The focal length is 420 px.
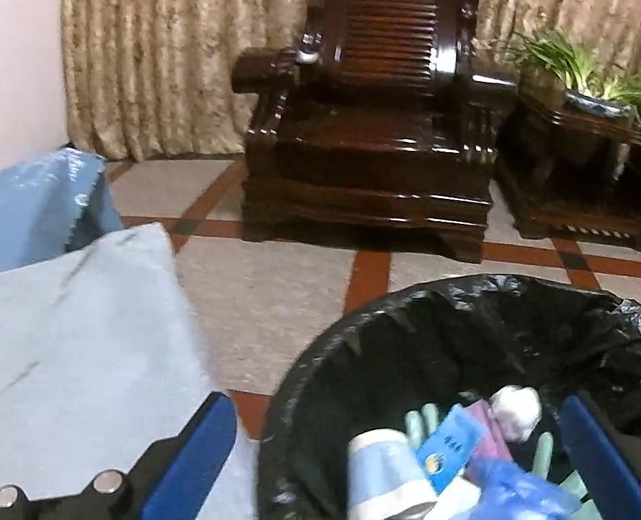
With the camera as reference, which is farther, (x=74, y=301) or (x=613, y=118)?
(x=613, y=118)

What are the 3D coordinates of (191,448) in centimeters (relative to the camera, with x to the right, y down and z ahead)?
(-3.3, 4.4, 9.0)

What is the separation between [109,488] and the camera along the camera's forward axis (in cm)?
6.9

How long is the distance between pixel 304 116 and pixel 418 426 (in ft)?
4.189

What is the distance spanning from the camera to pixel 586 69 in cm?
118.7

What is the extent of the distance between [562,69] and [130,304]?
1576 mm

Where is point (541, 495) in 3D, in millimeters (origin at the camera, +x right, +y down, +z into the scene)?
(152, 170, 232)

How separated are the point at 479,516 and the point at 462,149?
1073 millimetres

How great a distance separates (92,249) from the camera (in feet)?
1.516

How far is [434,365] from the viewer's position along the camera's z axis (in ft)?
1.196

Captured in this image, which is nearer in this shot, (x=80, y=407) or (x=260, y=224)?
(x=80, y=407)

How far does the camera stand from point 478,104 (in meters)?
1.036

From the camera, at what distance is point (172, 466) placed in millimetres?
82

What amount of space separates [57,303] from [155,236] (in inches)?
5.79

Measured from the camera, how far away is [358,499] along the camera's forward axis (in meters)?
0.260

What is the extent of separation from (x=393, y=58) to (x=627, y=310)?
1528mm

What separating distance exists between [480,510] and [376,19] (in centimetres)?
172.0

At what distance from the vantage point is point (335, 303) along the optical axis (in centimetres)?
114.6

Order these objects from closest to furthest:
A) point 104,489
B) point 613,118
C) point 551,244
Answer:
point 104,489
point 613,118
point 551,244

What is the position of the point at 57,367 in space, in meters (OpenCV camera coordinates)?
(-0.249, 0.092, 0.321)

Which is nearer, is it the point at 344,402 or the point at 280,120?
the point at 344,402

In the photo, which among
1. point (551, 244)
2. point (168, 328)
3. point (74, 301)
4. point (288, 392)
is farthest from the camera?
point (551, 244)

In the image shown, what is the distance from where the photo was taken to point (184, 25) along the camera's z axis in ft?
5.939
